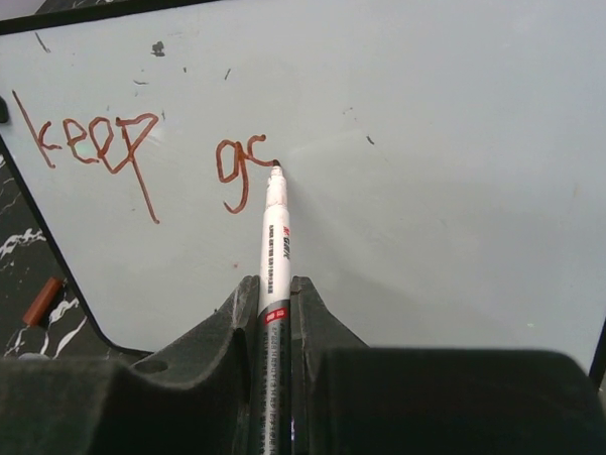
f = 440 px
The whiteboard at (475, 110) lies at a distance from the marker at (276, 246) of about 8.4cm.
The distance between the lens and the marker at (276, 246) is 14.5cm.
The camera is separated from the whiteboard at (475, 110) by 15.3cm.
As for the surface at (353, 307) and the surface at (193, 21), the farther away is the surface at (353, 307).
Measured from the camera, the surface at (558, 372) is 3.3cm away.
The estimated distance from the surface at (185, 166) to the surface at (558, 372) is 18.9cm.
